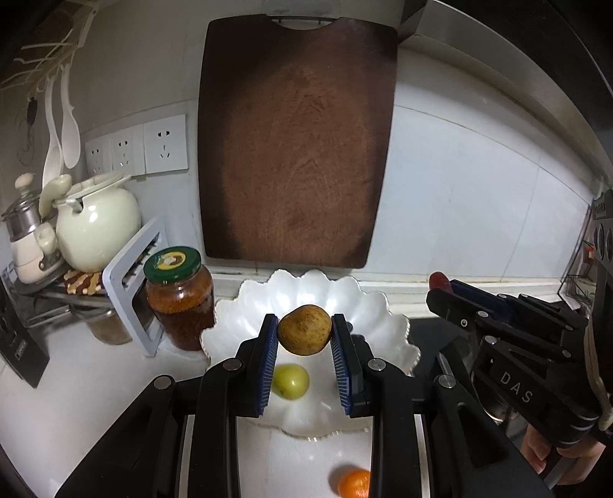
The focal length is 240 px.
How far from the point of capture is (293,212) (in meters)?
0.338

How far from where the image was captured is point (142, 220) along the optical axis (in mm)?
369

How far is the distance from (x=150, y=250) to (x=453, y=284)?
402 millimetres

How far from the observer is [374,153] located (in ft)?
0.951

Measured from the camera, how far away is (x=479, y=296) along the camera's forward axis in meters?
0.132

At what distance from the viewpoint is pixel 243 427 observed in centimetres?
23.3

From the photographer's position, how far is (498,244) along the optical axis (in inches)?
15.64

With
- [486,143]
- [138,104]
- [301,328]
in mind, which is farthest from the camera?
[486,143]

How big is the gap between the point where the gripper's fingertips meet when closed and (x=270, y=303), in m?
0.265

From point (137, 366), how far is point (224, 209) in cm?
29.1

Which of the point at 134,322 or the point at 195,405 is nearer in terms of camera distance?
the point at 195,405

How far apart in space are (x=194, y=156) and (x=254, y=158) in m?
0.106

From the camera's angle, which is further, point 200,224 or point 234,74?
point 200,224

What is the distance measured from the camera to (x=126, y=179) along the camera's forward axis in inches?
10.46

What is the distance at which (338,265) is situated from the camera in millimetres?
382

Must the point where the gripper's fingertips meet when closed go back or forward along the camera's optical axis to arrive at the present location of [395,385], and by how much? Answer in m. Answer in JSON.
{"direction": "back", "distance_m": 0.064}

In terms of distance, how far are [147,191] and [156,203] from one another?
0.097 feet

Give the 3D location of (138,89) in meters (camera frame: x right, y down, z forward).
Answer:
(-0.276, -0.285, 0.240)

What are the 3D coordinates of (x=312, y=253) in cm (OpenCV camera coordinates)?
(1.4, -1.0, 37.1)

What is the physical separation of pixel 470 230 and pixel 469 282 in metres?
0.140

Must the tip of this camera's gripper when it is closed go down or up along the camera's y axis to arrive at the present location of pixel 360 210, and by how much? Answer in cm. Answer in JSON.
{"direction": "up", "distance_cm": 10.8}

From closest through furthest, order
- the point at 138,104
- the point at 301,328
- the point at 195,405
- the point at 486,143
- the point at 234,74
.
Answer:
1. the point at 195,405
2. the point at 301,328
3. the point at 234,74
4. the point at 138,104
5. the point at 486,143

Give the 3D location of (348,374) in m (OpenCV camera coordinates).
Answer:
(0.016, 0.041, 0.076)

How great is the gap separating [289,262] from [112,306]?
279 millimetres

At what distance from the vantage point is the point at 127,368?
269 mm

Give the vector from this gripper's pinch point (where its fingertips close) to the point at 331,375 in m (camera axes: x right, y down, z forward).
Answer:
(0.040, 0.129, 0.175)

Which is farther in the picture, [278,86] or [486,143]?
[486,143]
